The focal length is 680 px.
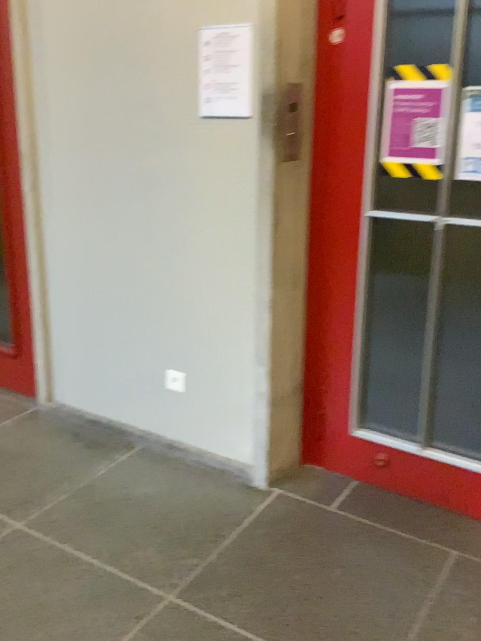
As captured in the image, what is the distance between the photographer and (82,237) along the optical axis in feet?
9.56

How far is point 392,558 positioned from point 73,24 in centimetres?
232

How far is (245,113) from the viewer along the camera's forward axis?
2.34 m

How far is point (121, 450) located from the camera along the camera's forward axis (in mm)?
2949

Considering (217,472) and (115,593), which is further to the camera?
(217,472)

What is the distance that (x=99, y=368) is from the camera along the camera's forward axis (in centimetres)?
307

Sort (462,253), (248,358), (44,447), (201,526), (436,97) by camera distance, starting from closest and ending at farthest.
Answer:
(436,97) → (201,526) → (248,358) → (44,447) → (462,253)

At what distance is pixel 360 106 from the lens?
7.71ft

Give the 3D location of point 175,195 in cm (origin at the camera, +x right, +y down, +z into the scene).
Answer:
(-25, -48, 260)

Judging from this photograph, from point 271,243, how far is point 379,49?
0.76 m

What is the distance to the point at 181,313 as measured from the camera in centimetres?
273

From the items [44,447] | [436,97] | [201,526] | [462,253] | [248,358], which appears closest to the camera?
[436,97]

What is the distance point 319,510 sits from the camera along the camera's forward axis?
8.33ft

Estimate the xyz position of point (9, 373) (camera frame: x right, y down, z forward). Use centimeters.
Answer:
(-118, 27, 350)

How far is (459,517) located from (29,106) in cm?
241

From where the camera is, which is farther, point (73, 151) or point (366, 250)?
point (73, 151)

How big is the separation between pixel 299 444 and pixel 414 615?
2.83ft

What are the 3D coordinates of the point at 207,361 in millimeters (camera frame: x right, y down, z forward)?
(-132, 163, 2727)

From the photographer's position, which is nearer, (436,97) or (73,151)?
(436,97)

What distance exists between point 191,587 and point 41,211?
173cm

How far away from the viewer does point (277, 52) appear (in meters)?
2.24

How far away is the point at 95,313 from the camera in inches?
118

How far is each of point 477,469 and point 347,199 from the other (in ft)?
3.54
